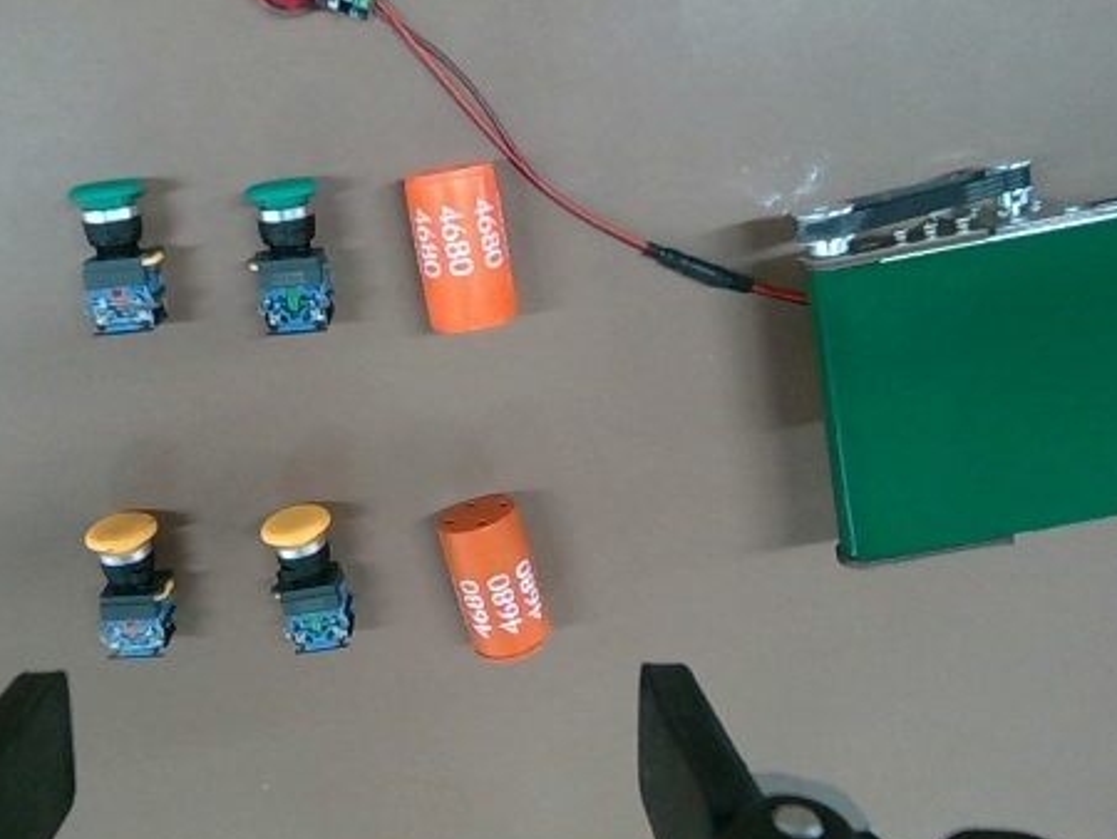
(1) length the orange cylinder at (490, 562) please
Report lengths in cm. Roughly is fine.
Solution: Looks like 9 cm.
(2) Tell me if the orange cylinder at (490, 562) would slide into a 7 cm opening without touching the sides.
Solution: Yes.
(3) Camera distance of the green-capped button at (279, 192), in cm? Roughly is fine.
Solution: Around 48 cm.
(4) Please report the distance between the lens and the orange cylinder at (490, 562). Report lengths in cm. Roughly is fine.
Solution: 51 cm.
(5) Where along the depth axis is the yellow-capped button at (291, 527), counting from the camera, in cm? Roughly is fine.
Solution: Roughly 53 cm.
